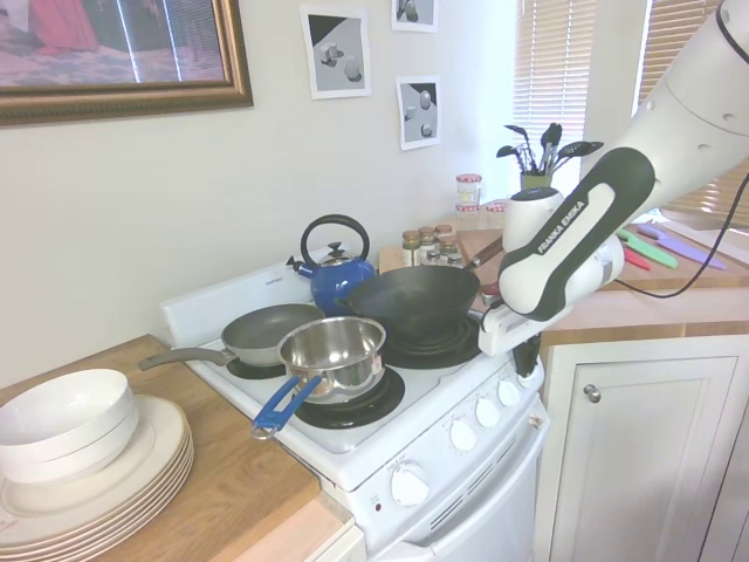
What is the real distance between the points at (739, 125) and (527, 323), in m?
0.420
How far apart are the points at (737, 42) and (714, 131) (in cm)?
7.1
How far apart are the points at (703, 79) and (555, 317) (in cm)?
46.8
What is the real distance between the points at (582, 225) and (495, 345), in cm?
28.8
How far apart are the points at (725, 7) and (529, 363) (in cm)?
57.6
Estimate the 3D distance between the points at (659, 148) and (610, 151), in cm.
4.4
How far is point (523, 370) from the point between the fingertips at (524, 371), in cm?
1.8
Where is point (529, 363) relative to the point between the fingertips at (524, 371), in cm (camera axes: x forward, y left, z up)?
-2.4, 0.0, 1.9
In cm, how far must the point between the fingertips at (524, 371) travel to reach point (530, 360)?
3.5
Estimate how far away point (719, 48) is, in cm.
37.6
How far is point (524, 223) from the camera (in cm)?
65.7
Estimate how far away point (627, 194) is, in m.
0.451
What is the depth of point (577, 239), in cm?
50.5
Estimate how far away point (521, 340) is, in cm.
76.4
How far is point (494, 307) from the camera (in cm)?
71.4
